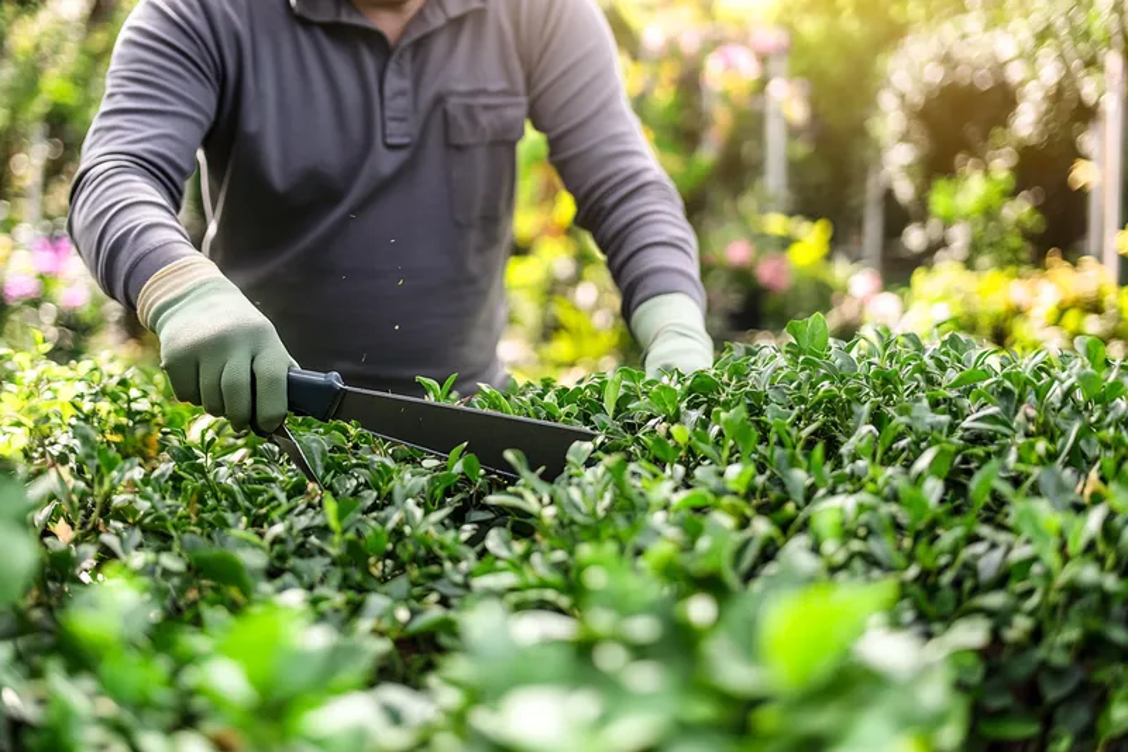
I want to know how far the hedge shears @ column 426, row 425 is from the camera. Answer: 1.310 meters
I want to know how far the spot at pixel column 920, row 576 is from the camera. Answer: 1.031 meters
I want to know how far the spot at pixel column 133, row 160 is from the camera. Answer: 1.700 meters
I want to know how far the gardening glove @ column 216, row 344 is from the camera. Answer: 1.488 meters
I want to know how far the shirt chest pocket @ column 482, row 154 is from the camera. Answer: 1.964 meters
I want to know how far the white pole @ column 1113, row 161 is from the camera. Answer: 4.021 meters
